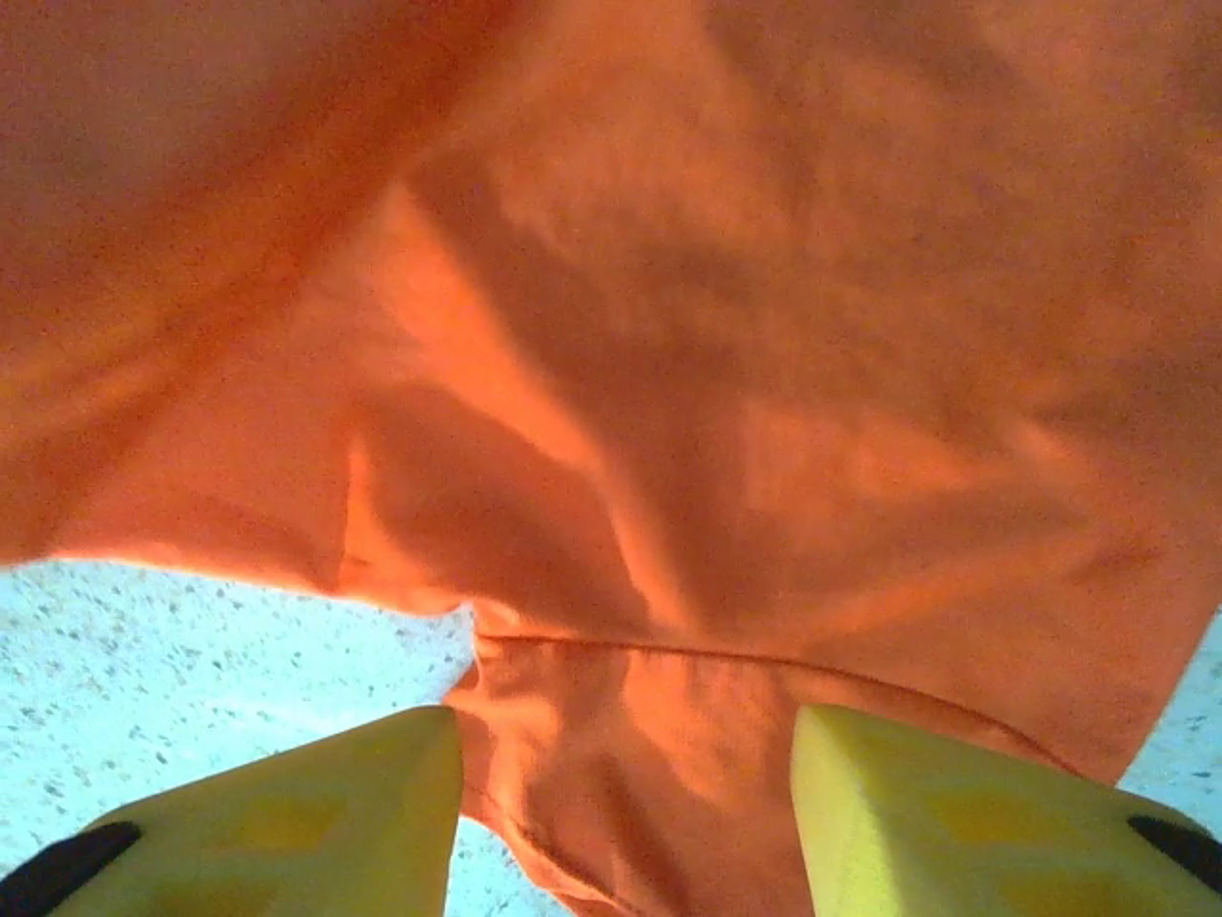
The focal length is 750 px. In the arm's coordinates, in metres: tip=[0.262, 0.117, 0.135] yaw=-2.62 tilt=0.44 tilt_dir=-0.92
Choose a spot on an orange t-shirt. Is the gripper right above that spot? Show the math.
Orange t-shirt: at (760, 348)
Spot straight below the gripper: (648, 576)
Gap right in the picture ≈ 0.032 m
Gap up in the picture ≈ 0.064 m
Picture right, in the arm's axes = (cos(yaw), sin(yaw)) = (cos(-2.62), sin(-2.62)) = (-0.867, -0.498)
Picture up, in the arm's axes = (-sin(yaw), cos(yaw)) = (0.498, -0.867)
Move = gap right × picture right + gap up × picture up = 0.032 × (-0.867, -0.498) + 0.064 × (0.498, -0.867) = (0.004, -0.071) m
Goal = tip + move = (0.262, 0.117) + (0.004, -0.071) = (0.266, 0.046) m
Length of the move = √(0.004² + (-0.071)²) = 0.071 m
Lined up (within 0.02 m)? 0.071 ≥ 0.02, so no
